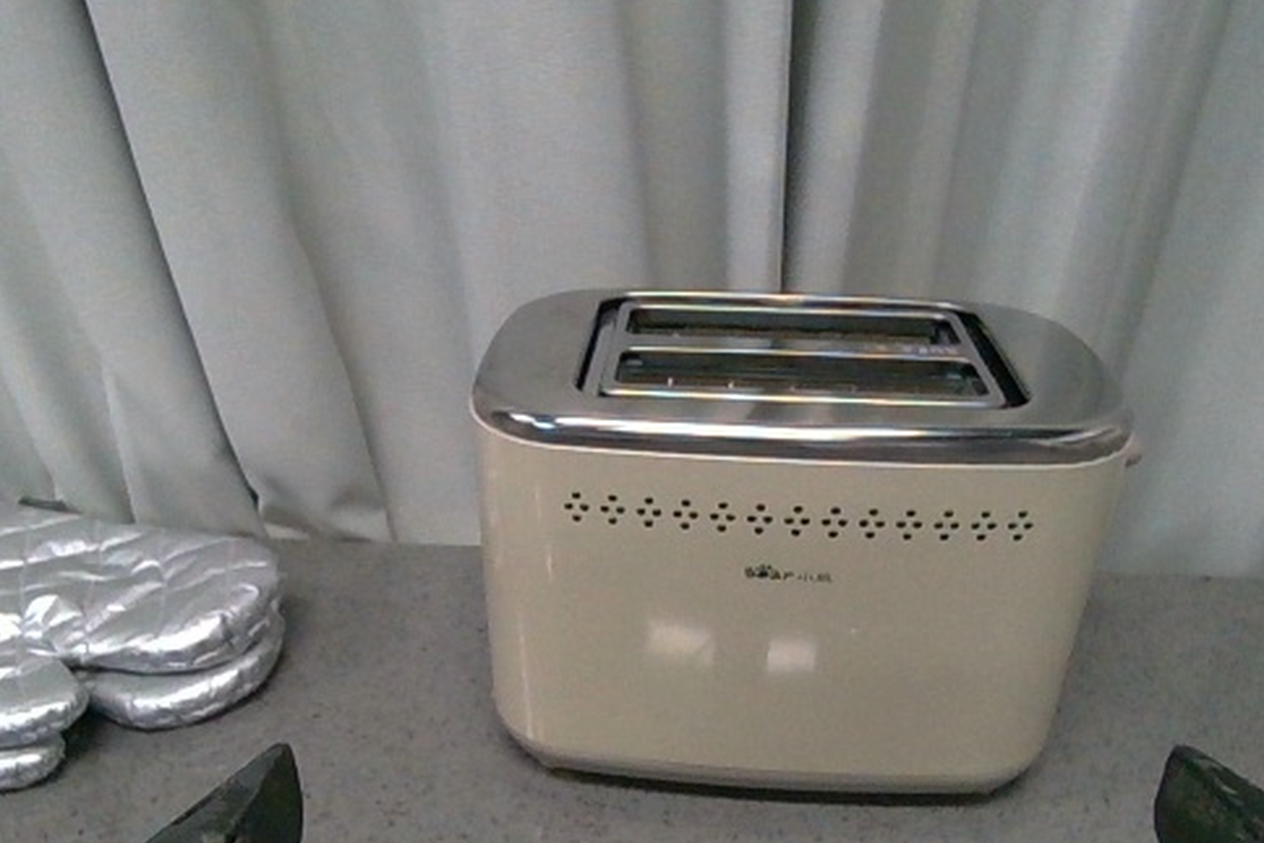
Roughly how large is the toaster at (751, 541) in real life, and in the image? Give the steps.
Actual span ≈ 23.4 cm
Edge pixels: (484, 531), (1097, 554)
Apparent span = √((1097 − 484)² + (554 − 531)²) = 613 px
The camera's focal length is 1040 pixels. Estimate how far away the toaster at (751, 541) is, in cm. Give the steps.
Depth = focal length × actual span / apparent span = 1040 × 23.4 / 613 = 39.7 cm
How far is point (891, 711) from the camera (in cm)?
42.4
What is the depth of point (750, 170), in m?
0.532
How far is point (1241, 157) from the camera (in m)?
0.539
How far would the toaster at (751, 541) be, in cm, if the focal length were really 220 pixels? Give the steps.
Depth = focal length × actual span / apparent span = 220 × 23.4 / 613 = 8.4 cm
